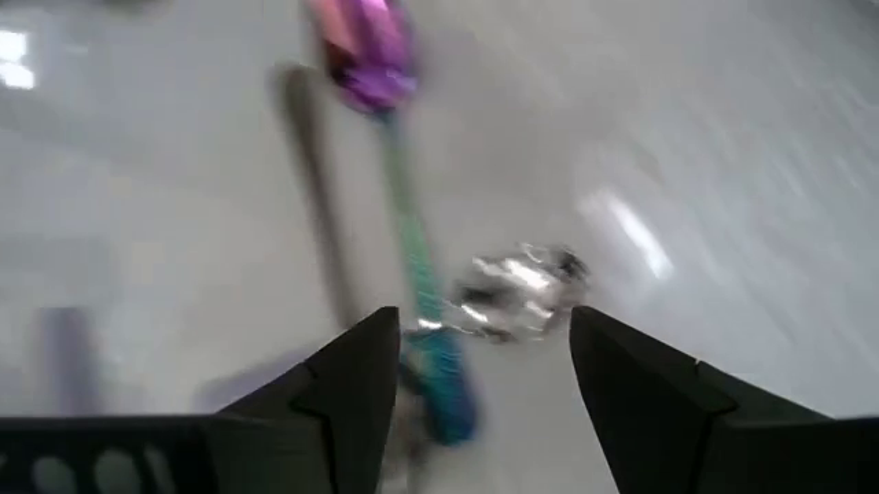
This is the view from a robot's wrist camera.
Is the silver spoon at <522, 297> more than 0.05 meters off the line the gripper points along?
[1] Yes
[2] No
2
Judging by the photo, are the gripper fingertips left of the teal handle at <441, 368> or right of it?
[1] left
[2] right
2
